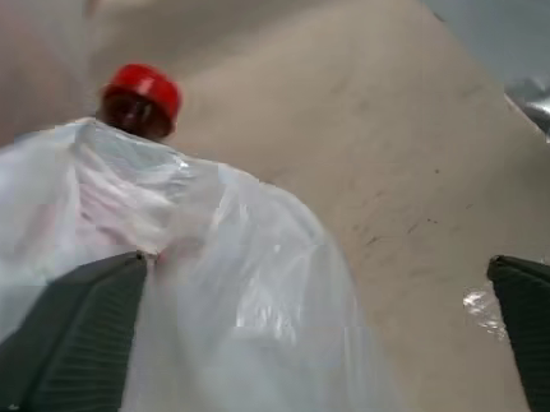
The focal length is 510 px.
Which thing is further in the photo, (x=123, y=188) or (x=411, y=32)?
(x=411, y=32)

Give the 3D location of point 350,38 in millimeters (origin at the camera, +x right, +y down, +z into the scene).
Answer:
(31, -70, 214)

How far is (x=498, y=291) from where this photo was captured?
0.338 ft

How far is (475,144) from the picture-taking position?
0.184 metres

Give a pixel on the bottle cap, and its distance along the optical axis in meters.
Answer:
(142,91), 0.181 meters

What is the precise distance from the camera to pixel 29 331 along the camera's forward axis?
0.216 ft

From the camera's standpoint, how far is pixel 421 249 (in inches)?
6.42

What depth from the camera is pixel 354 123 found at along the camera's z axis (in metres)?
0.192

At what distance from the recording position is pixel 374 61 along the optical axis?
207 millimetres

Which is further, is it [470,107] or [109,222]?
[470,107]

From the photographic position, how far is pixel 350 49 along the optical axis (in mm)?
211

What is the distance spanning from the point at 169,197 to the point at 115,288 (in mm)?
55

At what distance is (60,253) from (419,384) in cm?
9.4

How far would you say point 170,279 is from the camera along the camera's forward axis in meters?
0.116

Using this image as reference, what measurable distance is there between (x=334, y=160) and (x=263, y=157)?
26 millimetres

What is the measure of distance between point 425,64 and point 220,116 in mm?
85

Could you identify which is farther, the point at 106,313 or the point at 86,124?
the point at 86,124

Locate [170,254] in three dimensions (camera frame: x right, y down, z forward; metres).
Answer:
(-0.025, 0.012, 0.120)

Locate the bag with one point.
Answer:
(235,302)
